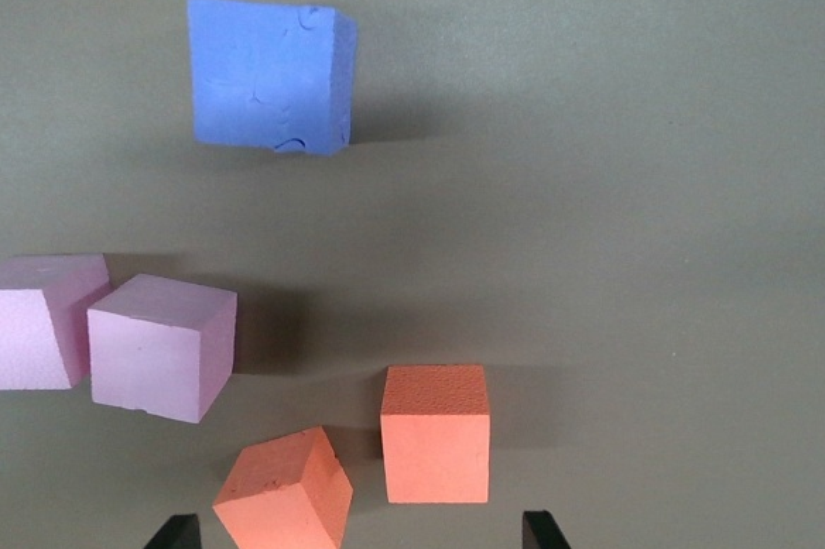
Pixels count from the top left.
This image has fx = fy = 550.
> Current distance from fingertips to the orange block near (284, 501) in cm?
17.9 centimetres
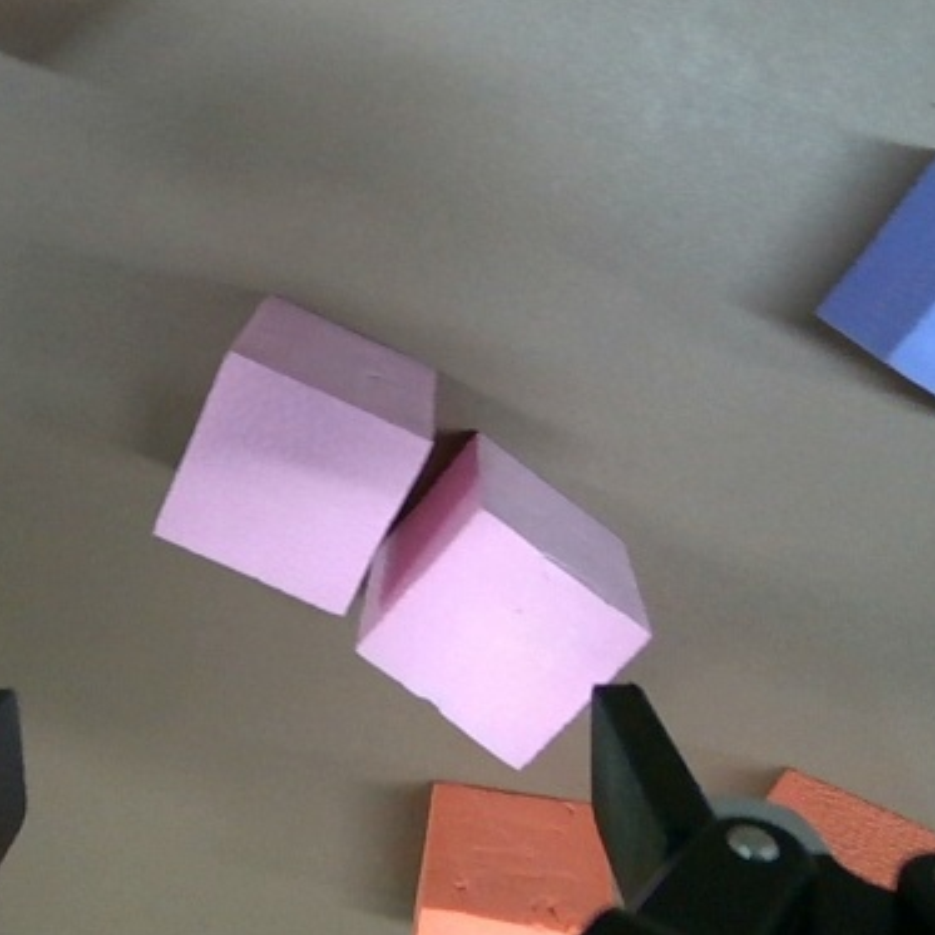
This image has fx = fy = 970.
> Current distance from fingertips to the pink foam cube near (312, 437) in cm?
10.1 centimetres
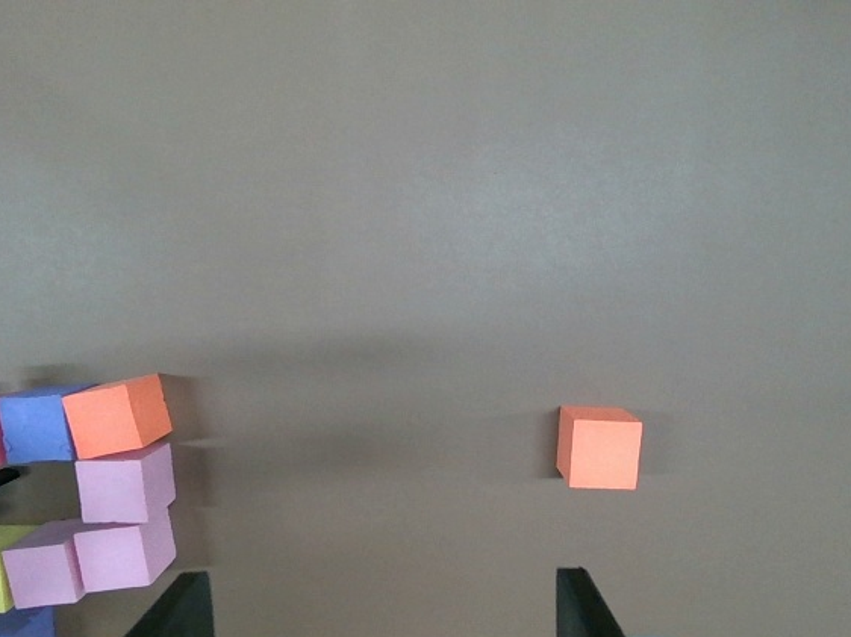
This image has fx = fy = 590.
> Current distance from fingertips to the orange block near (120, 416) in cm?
43.7 centimetres
